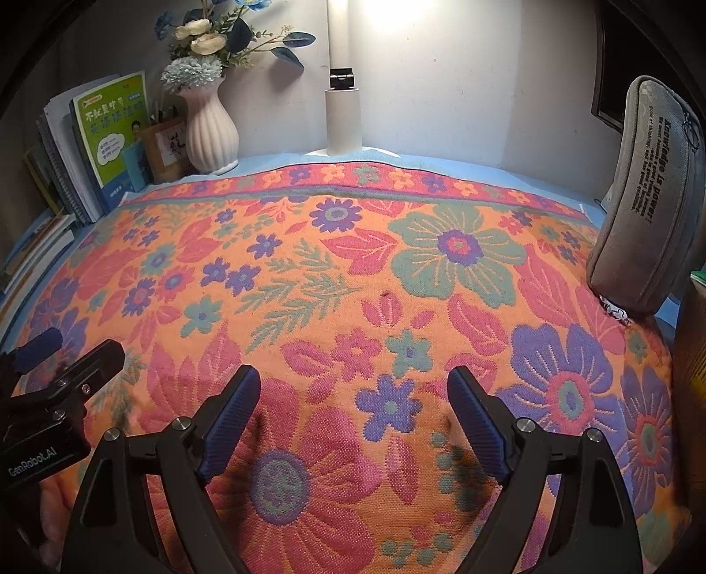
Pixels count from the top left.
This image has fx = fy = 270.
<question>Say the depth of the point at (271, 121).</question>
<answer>I'd estimate 0.387 metres.</answer>
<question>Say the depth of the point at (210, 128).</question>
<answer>I'd estimate 0.322 metres.</answer>
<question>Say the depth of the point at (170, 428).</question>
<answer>I'd estimate 0.064 metres.</answer>
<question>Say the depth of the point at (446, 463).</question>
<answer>I'd estimate 0.103 metres.</answer>
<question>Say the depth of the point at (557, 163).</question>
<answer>I'd estimate 0.328 metres.</answer>
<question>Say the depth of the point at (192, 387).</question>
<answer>I'd estimate 0.131 metres.</answer>
